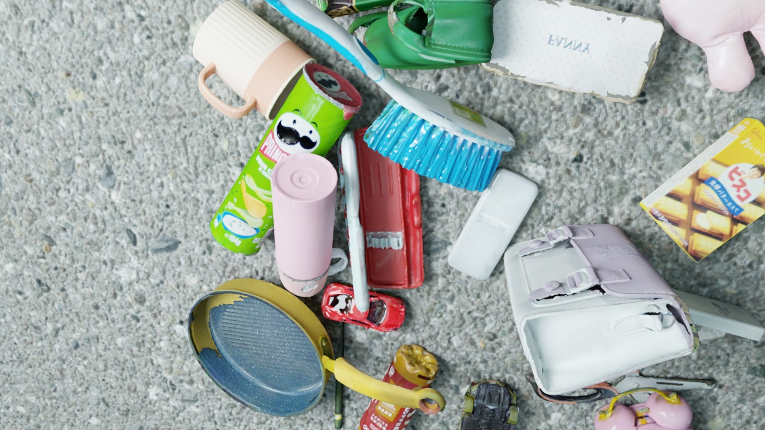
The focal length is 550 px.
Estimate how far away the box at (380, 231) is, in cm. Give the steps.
Edge pixels: (347, 132), (368, 308)
Actual span across the line of sight ~ 20.1 cm
Apparent span = sqrt((368 - 347)**2 + (308 - 132)**2) = 177 px
Depth = focal length * actual span / apparent span = 550 * 20.1 / 177 = 62.5 cm
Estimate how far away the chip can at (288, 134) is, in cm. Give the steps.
Edge pixels: (339, 74), (233, 252)
Actual span across the line of sight ~ 23.2 cm
Apparent span = sqrt((339 - 233)**2 + (252 - 74)**2) = 207 px
Depth = focal length * actual span / apparent span = 550 * 23.2 / 207 = 61.6 cm
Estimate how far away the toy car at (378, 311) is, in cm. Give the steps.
Edge pixels: (322, 298), (404, 318)
Actual span across the line of sight ~ 10.6 cm
Apparent span = sqrt((404 - 322)**2 + (318 - 298)**2) = 84 px
Depth = focal length * actual span / apparent span = 550 * 10.6 / 84 = 69.4 cm
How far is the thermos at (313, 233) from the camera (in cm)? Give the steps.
Edge pixels: (297, 153), (314, 295)
Actual span across the line of sight ~ 16.0 cm
Apparent span = sqrt((314 - 297)**2 + (295 - 153)**2) = 143 px
Depth = focal length * actual span / apparent span = 550 * 16.0 / 143 = 61.5 cm
